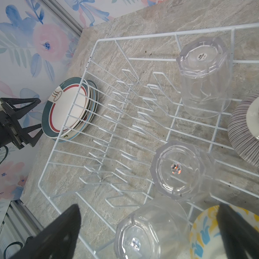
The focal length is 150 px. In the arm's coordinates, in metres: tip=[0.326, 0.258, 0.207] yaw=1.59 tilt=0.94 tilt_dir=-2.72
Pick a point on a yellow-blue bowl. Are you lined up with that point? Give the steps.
Yellow-blue bowl: pixel (205, 235)
Spot straight below the gripper: (183, 202)
Gap right in the picture ≈ 0.013 m
Gap up in the picture ≈ -0.038 m
Picture right, in the arm's axes = (cos(yaw), sin(yaw)) = (cos(1.59), sin(1.59)) = (-0.019, 1.000)
Picture up, in the arm's axes = (-sin(yaw), cos(yaw)) = (-1.000, -0.019)
Move = gap right × picture right + gap up × picture up = 0.013 × (-0.019, 1.000) + (-0.038) × (-1.000, -0.019) = (0.038, 0.014) m
Target = tip + move = (0.326, 0.258) + (0.038, 0.014) = (0.364, 0.272) m
Length of the move = √(0.038² + 0.014²) = 0.040 m
Lined up (within 0.02 m)? 0.040 ≥ 0.02, so no
